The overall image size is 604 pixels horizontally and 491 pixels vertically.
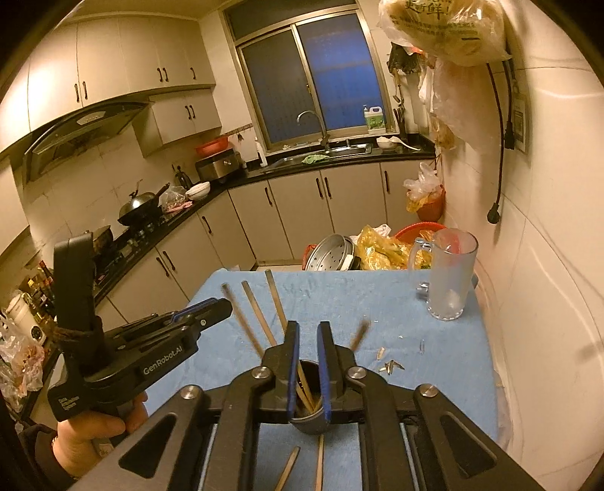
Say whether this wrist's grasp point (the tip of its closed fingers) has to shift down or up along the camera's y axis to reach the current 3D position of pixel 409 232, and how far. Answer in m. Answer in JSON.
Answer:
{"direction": "up", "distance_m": 0.172}

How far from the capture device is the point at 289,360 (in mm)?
89

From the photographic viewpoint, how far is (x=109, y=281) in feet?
2.557

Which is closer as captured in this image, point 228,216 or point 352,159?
point 352,159

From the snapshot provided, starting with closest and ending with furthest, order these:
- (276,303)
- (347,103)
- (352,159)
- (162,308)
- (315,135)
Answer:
(276,303), (162,308), (352,159), (347,103), (315,135)

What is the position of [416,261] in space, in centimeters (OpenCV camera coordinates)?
(41.1, -2.1, 79.0)

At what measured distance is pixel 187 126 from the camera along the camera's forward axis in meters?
1.394

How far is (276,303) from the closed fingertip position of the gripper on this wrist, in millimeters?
145

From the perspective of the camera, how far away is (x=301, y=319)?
45.6 cm

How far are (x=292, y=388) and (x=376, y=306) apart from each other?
388mm

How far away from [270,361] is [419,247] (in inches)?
13.48

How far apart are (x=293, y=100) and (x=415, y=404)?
2.094 m

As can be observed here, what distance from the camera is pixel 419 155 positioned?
1.058 metres

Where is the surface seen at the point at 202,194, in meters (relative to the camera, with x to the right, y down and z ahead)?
(-0.683, -0.476, 1.371)

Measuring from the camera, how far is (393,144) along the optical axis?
1.136 meters

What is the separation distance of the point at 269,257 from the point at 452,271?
1685 mm

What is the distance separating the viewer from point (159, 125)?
3.771 ft

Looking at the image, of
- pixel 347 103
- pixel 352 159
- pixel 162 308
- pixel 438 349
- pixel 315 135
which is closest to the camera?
pixel 438 349

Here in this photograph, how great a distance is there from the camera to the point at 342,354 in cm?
9.6

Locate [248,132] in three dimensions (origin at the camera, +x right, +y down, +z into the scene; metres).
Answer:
(-0.507, -1.185, 1.755)

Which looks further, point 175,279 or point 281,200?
point 281,200

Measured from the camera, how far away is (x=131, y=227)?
1138mm

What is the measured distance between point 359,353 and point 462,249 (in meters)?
0.241

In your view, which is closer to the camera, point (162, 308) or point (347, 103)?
point (162, 308)

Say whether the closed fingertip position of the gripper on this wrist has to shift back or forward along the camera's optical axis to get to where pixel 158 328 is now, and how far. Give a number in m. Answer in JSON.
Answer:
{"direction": "forward", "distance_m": 0.048}

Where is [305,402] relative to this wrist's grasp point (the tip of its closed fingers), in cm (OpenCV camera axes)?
(-0.2, 12.3, 11.2)

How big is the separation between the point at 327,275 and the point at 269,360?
0.458 metres
